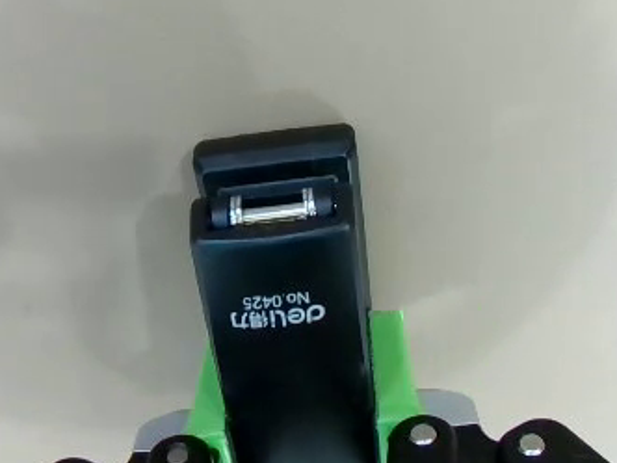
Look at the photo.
Q1. For the log: distance between the small black stapler at column 283, row 283 and the spot at pixel column 99, row 132?
A1. 53 mm

Q2. how far away is the spot at pixel column 30, row 423 from the spot at pixel column 315, row 255
A2. 132 mm

Q3. I want to know how far the spot at pixel column 315, row 255 is from the camera.
A3. 108 mm

Q4. What's the distance from my viewpoint to the small black stapler at column 283, row 283?
A4. 110 mm

